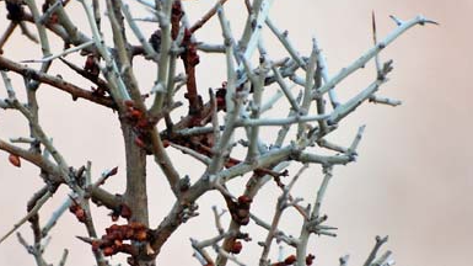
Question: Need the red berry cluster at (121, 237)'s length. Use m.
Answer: 0.025 m.

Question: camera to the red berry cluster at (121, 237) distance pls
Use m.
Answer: 0.581 m.

